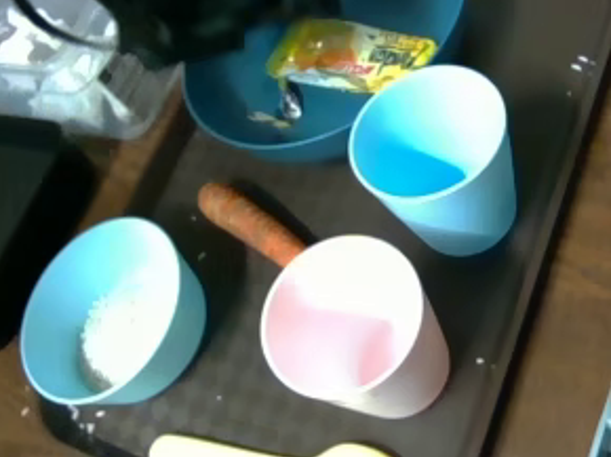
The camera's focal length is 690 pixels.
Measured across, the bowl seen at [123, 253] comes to 11.6 centimeters.
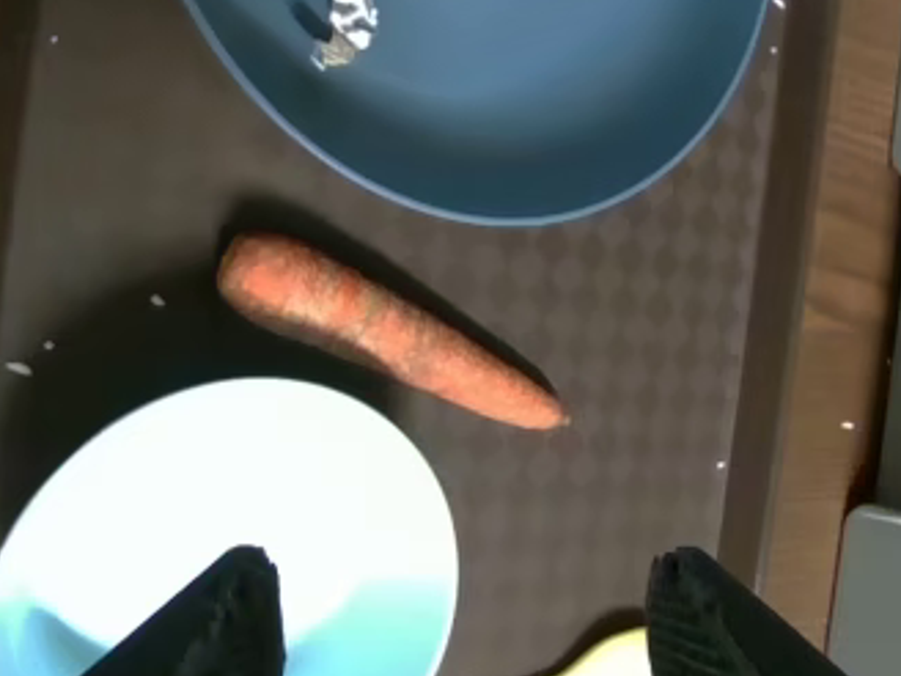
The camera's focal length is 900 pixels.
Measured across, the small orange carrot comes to 2.1 centimeters.
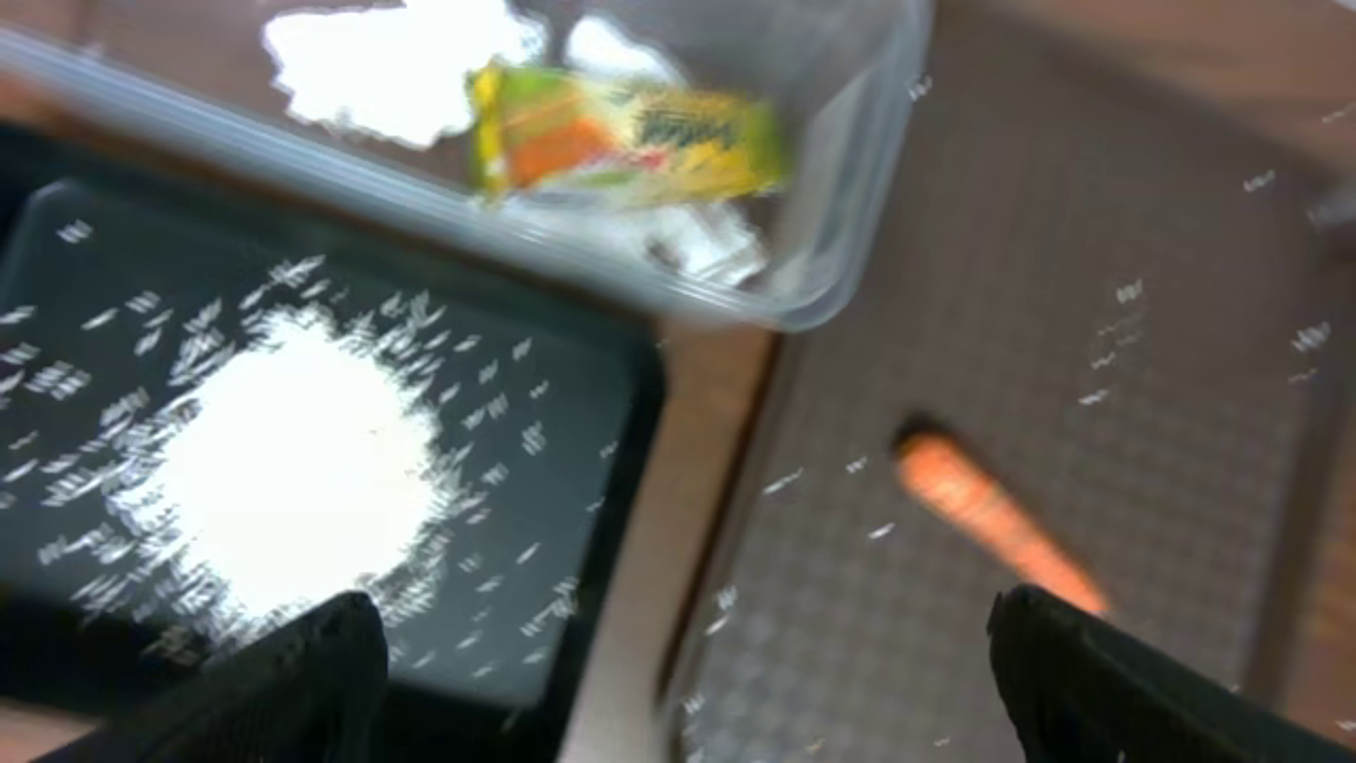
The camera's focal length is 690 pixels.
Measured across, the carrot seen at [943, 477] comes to 2.6 centimeters.
